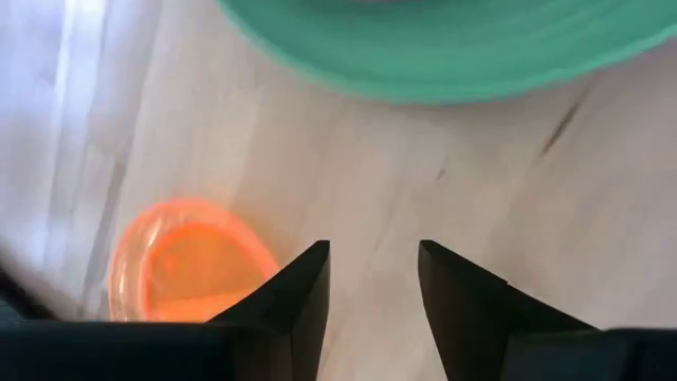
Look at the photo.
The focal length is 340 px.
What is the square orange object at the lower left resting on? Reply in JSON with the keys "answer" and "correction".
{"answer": "a wooden surface", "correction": "The orange object is round, not square."}

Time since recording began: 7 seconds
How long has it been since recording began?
It has been 7 seconds since recording began.

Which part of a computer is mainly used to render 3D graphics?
The graphics card (GPU)

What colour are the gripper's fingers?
Black

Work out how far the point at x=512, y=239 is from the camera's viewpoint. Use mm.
163 mm

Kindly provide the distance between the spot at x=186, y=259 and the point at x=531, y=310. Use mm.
227 mm

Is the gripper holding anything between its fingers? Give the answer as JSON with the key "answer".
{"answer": "no"}

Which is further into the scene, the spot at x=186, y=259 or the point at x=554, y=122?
the spot at x=186, y=259

